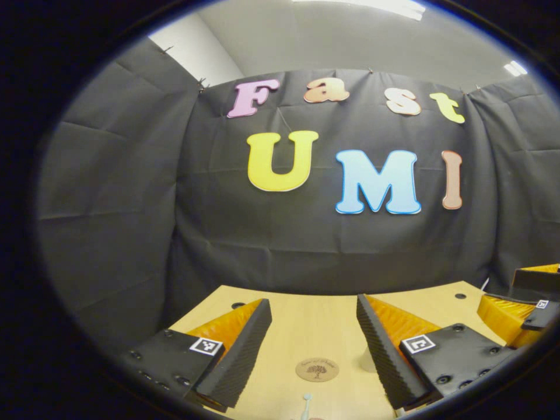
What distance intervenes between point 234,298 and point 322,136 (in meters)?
0.910

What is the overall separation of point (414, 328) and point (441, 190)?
91.5 centimetres

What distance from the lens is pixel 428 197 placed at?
2.182ft

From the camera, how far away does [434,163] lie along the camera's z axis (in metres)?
0.665

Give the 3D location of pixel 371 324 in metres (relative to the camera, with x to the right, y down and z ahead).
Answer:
(0.051, 0.079, 0.082)

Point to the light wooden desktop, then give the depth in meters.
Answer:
(313, 318), 0.517 meters

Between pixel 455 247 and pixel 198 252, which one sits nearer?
pixel 455 247

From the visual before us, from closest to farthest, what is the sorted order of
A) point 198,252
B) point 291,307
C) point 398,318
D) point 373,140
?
point 398,318, point 291,307, point 373,140, point 198,252

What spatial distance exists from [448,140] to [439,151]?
4.87 inches

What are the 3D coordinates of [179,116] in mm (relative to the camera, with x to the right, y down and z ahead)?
(-733, -713, 1008)

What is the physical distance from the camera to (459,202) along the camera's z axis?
59.4cm

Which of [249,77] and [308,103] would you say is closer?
[308,103]

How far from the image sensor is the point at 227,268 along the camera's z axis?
2.930 ft

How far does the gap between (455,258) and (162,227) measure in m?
1.583

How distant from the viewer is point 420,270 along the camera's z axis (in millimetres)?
655

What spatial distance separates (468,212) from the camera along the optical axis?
1.935 feet

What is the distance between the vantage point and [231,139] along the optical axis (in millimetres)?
946

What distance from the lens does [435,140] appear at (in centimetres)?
66.6
